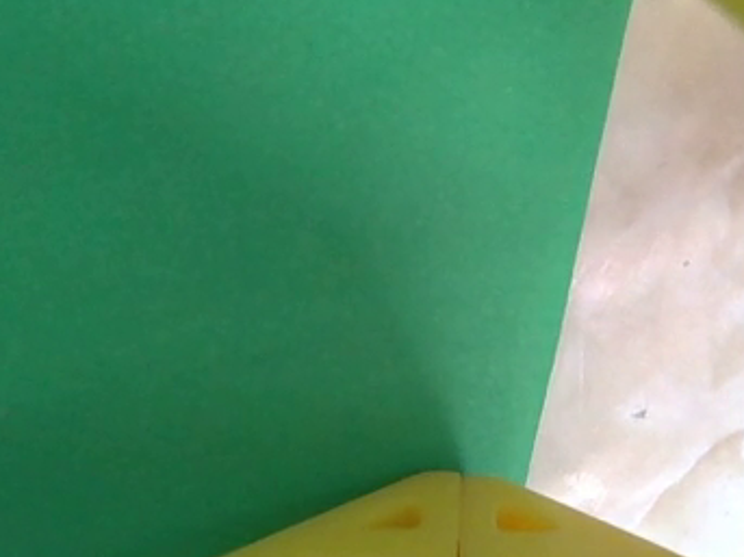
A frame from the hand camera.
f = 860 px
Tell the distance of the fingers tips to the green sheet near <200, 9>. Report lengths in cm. 6.1
